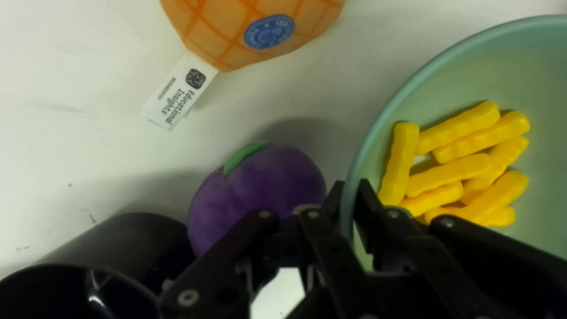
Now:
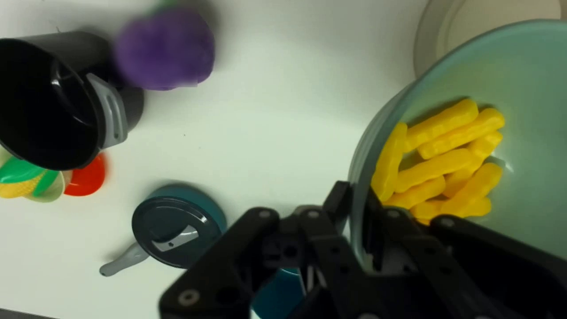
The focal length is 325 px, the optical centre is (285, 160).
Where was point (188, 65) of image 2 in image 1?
hidden
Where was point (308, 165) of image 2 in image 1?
hidden
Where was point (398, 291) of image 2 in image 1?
on the gripper
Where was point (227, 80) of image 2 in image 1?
hidden
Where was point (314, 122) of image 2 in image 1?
hidden
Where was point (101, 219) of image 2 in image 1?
out of view
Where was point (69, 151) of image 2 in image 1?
out of view
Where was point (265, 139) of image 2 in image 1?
hidden
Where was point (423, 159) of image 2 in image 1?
moved
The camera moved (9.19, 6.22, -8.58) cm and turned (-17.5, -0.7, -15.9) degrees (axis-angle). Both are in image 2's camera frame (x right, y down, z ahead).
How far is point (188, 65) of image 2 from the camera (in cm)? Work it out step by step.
In image 1: hidden, so can't triangulate
Depth by eye: about 27.4 cm
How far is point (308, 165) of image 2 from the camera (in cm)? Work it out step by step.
In image 1: hidden, so can't triangulate
Depth by eye: about 36.5 cm
